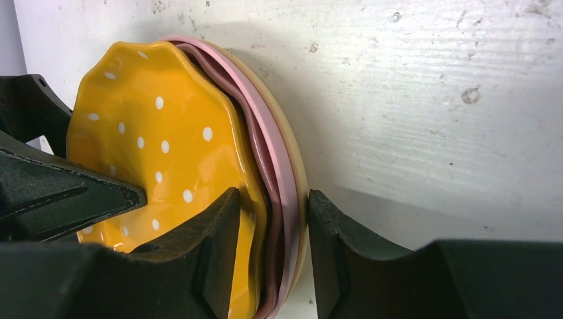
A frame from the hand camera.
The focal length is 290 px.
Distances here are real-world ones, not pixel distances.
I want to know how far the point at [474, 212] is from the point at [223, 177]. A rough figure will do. The distance is about 0.12 metres.
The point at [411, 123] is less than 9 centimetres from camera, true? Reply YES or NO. NO
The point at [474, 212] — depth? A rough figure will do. The point at [474, 212] sits about 0.12 metres away.
